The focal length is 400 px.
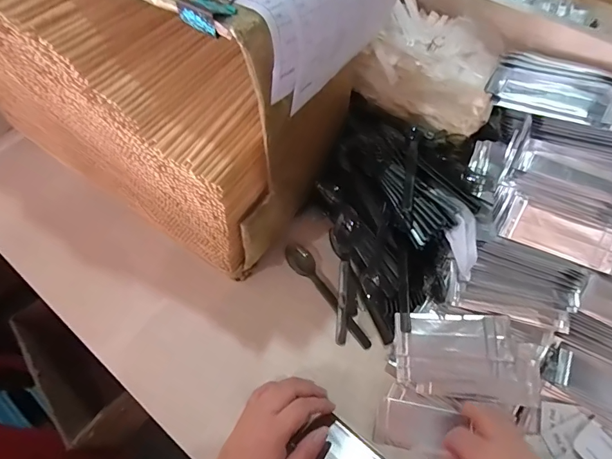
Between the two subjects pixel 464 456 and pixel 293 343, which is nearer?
pixel 464 456

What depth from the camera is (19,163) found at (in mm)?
636

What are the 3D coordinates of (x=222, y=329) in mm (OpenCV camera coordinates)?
(-107, 128, 520)

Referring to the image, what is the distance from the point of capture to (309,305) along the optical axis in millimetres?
522

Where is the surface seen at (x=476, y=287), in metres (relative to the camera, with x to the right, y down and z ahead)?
(0.186, 0.063, 0.437)

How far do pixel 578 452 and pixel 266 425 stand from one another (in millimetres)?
324

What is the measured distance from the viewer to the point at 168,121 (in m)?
0.385

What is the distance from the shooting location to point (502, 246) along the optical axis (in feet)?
1.478

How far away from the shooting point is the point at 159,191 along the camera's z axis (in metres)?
0.447

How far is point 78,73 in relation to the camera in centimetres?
37.3

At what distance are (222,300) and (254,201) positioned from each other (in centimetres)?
16.5

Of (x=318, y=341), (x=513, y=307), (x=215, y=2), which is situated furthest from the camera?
(x=318, y=341)

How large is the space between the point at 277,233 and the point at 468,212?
9.27 inches

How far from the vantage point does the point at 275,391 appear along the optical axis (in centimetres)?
43.8

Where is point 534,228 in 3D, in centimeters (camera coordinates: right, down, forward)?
(26.1, -0.1, 45.6)

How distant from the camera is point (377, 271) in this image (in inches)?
19.59

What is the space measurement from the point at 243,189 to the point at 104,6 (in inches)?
8.79

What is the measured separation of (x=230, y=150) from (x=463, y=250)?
0.265 meters

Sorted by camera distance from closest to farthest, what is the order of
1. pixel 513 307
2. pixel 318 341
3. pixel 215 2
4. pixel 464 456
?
1. pixel 215 2
2. pixel 464 456
3. pixel 513 307
4. pixel 318 341

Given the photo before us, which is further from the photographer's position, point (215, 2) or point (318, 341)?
point (318, 341)

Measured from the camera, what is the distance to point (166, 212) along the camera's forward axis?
479 mm

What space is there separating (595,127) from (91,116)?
0.517 m

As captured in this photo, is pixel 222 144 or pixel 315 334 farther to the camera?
pixel 315 334
